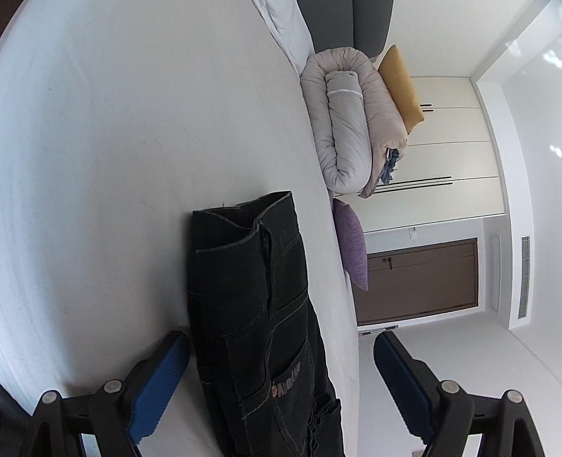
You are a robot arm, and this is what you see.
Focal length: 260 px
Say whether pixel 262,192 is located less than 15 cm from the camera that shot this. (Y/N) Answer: N
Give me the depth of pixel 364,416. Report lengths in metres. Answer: 1.657 m
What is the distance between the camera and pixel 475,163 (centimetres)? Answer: 219.5 cm
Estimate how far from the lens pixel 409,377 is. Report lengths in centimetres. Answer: 6.8 cm
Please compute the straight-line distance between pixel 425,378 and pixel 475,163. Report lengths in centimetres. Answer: 308.6 cm
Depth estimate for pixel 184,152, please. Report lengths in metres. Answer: 0.154 m
